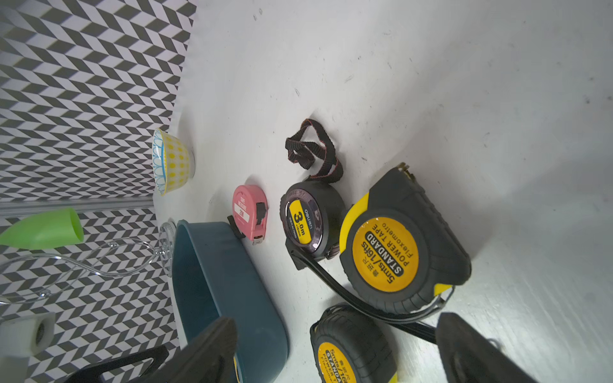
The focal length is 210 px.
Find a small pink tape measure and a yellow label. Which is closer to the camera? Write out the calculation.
Small pink tape measure: at (250, 204), depth ≈ 25.0 cm
Yellow label: at (386, 256), depth ≈ 12.1 cm
Comparison: 12.1 < 25.0
Answer: yellow label
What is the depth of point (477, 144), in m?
0.117
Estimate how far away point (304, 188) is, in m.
0.162
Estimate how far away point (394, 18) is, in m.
0.142
